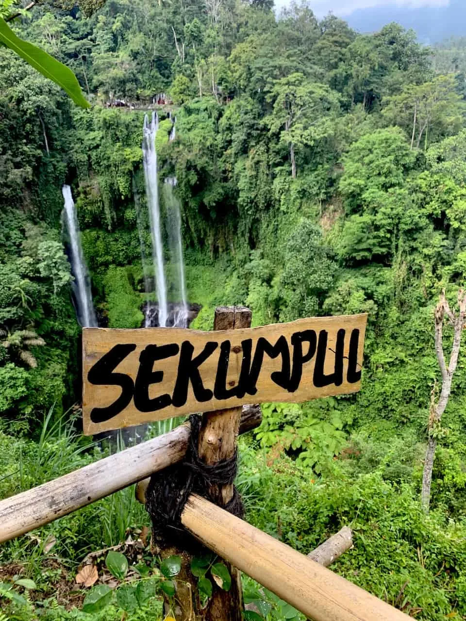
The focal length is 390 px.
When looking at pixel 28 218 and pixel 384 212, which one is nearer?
pixel 384 212

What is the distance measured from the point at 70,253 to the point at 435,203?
31.7 ft

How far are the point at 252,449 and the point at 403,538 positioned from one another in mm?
1914

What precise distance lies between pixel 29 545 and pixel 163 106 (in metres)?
14.0

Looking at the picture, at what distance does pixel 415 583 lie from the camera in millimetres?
2010

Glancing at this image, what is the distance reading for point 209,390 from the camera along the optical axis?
38.9 inches

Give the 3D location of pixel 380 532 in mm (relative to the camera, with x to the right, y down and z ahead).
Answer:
(897, 1355, 2398)

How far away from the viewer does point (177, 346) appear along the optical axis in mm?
943

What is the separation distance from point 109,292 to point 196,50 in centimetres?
986

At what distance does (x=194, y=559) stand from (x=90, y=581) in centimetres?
81

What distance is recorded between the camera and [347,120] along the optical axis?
10.1 metres

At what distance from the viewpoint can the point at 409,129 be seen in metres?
10.2

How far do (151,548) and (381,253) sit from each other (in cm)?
779

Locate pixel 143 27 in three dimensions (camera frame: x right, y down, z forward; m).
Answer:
(-3.49, -11.02, 15.36)

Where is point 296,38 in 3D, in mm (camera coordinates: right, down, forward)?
(2032, -8729, 12641)

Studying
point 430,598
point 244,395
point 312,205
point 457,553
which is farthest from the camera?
point 312,205

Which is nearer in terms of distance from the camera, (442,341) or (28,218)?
(442,341)

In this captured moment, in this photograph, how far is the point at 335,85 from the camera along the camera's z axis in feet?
41.2

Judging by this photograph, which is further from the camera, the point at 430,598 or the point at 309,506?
the point at 309,506

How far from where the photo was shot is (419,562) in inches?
93.7

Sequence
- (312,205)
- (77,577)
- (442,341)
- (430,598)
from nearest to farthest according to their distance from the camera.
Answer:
(77,577), (430,598), (442,341), (312,205)

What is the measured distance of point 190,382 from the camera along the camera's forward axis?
0.96 metres

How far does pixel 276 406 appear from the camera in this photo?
7570 mm
